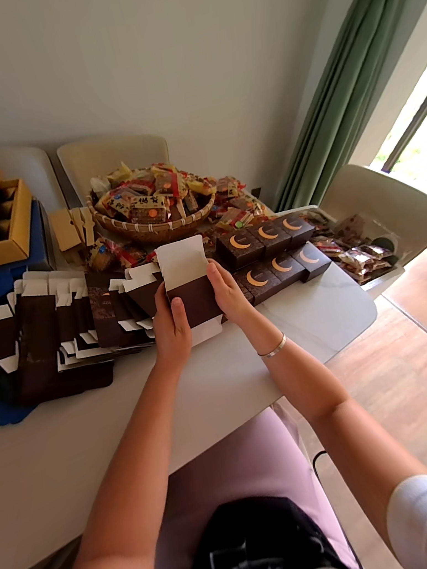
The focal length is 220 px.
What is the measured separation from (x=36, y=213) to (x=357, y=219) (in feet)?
3.54

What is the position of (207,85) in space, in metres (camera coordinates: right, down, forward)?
(-0.037, -1.150, 1.253)

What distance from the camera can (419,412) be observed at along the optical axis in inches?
41.08

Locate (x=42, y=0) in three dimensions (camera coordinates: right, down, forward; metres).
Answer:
(-0.647, -1.071, 0.820)

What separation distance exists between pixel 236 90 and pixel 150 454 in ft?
5.62

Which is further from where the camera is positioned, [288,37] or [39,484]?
[288,37]

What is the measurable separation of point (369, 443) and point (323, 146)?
1.30 metres

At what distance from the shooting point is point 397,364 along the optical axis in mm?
1149

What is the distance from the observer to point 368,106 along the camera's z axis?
101.1cm

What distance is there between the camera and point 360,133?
1068 mm

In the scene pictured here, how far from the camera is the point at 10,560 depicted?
284 millimetres

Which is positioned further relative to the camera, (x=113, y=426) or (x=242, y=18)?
(x=242, y=18)

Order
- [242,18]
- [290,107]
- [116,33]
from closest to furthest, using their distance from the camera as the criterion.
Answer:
[116,33], [242,18], [290,107]

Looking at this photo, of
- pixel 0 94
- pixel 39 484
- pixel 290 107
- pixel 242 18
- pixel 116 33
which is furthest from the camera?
pixel 290 107

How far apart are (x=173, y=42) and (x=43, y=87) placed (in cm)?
65.7

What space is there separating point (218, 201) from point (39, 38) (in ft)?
3.32

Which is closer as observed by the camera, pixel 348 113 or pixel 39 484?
pixel 39 484

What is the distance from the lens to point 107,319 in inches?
16.33

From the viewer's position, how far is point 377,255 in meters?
0.73

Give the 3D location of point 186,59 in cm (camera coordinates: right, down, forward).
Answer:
(-14.5, -119.2, 115.0)

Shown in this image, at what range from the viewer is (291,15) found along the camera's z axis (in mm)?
1079

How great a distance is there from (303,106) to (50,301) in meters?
1.66

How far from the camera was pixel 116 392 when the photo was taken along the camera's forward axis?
405 mm
